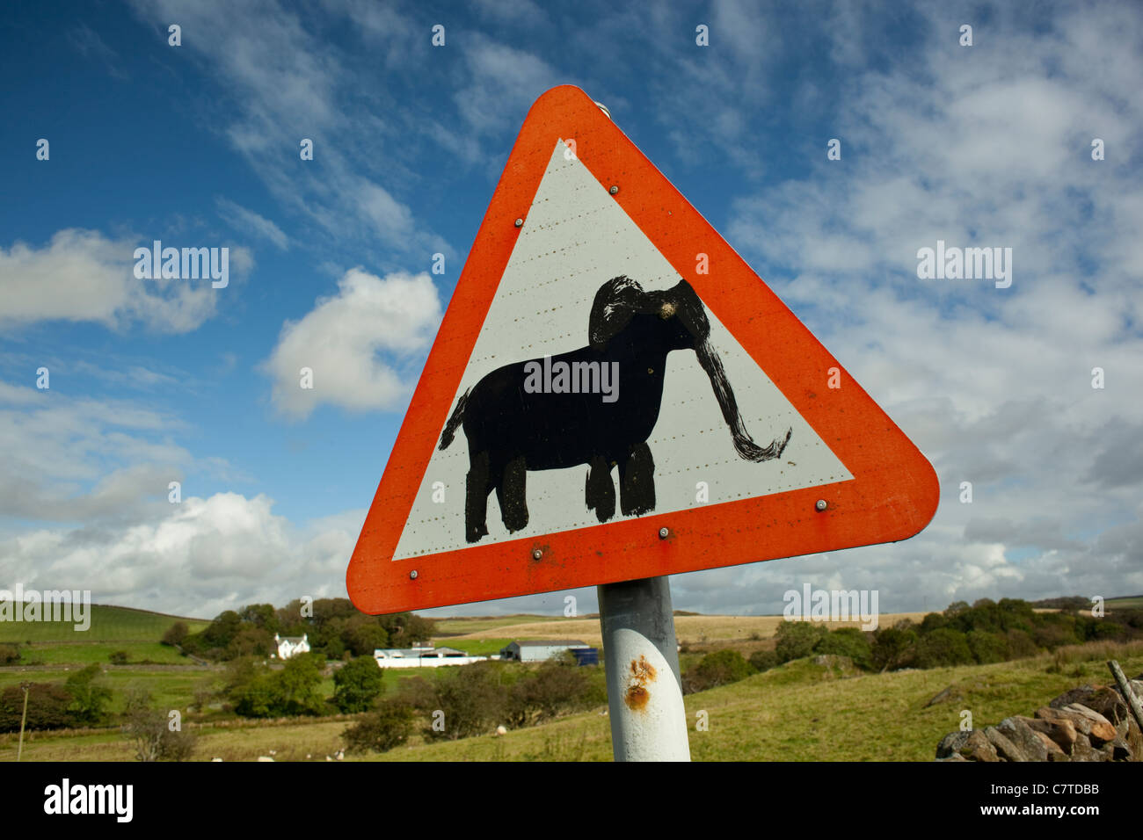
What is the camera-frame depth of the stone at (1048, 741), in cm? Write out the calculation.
Opposite edges: (1024, 720), (1068, 759)
Real size across the line of sight ≈ 46.2 cm
Size in the image = √((1068 − 1024)² + (759 − 720)²) = 59 px
Focal length ≈ 660 px
Depth = focal length × real size / size in the image = 660 × 46.2 / 59 = 516.8 cm
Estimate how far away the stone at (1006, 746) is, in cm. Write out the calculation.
Opposite edges: (987, 726), (1025, 761)
Real size across the line of sight ≈ 40.8 cm
Size in the image = √((1025 − 987)² + (761 − 726)²) = 52 px
Depth = focal length × real size / size in the image = 660 × 40.8 / 52 = 517.8 cm
